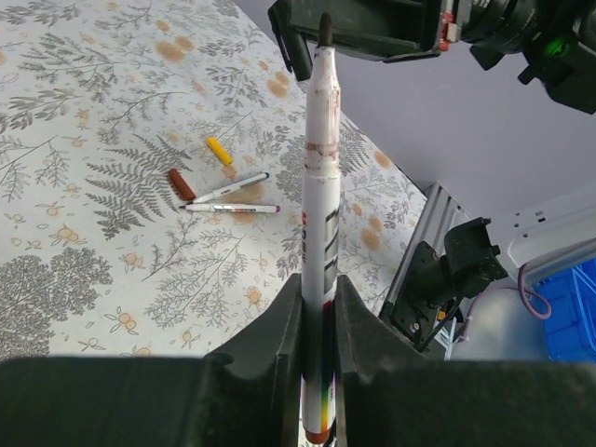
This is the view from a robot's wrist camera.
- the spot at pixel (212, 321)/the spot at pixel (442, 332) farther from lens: the spot at pixel (442, 332)
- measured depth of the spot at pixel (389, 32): 22.2 cm
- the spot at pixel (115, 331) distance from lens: 35.7 cm
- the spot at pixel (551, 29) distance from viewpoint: 27.8 cm
